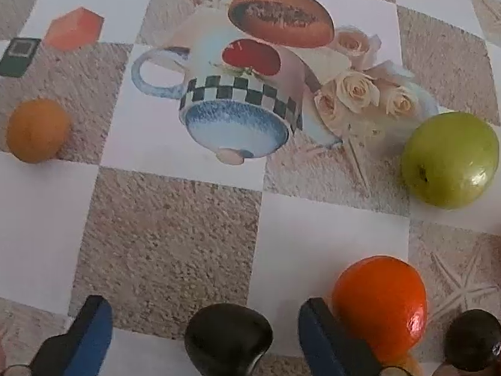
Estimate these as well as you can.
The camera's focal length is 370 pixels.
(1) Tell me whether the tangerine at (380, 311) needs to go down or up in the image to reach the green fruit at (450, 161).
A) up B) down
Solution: A) up
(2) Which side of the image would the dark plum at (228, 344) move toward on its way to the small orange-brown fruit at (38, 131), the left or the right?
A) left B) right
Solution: A) left
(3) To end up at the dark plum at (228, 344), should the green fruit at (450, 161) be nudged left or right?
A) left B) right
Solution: A) left
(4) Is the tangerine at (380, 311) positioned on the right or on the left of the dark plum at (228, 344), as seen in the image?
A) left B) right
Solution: B) right
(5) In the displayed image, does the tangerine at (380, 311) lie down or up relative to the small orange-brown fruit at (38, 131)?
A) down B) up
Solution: A) down
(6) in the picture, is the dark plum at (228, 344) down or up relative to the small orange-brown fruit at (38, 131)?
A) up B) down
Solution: B) down
